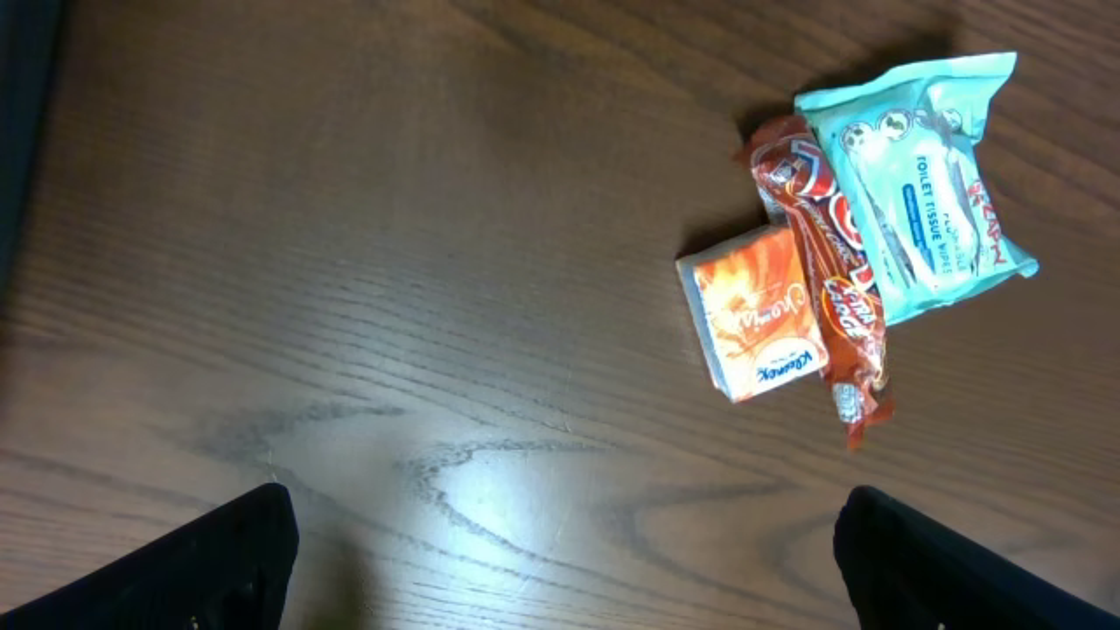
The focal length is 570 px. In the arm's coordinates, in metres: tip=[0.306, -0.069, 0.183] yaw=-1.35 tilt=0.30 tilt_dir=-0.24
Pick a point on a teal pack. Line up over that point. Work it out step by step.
Teal pack: at (896, 125)
Where the gripper would land: (511, 310)
Offset right in the image ~ 0.171 m
Offset up in the image ~ 0.089 m
Image right, in the arm's axes = (cos(yaw), sin(yaw)) = (cos(-1.35), sin(-1.35)) = (0.219, -0.976)
Image up, in the arm's axes = (-sin(yaw), cos(yaw)) = (0.976, 0.219)
Move = offset right * image right + offset up * image up = 0.171 * (0.219, -0.976) + 0.089 * (0.976, 0.219) = (0.124, -0.147) m
New position = tip + move = (0.306, -0.069) + (0.124, -0.147) = (0.430, -0.216) m
Distance to move = sqrt(0.124**2 + (-0.147)**2) = 0.192 m
Lined up already (within 0.02 m)? 0.192 >= 0.02, so no
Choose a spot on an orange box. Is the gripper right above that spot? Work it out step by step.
Orange box: at (744, 279)
Where the gripper would land: (511, 310)
Offset right in the image ~ 0.105 m
Offset up in the image ~ 0.020 m
Image right, in the arm's axes = (cos(yaw), sin(yaw)) = (cos(-1.35), sin(-1.35)) = (0.219, -0.976)
Image up, in the arm's axes = (-sin(yaw), cos(yaw)) = (0.976, 0.219)
Move = offset right * image right + offset up * image up = 0.105 * (0.219, -0.976) + 0.020 * (0.976, 0.219) = (0.043, -0.098) m
New position = tip + move = (0.306, -0.069) + (0.043, -0.098) = (0.349, -0.167) m
Distance to move = sqrt(0.043**2 + (-0.098)**2) = 0.107 m
Lined up (within 0.02 m)? 0.107 >= 0.02, so no
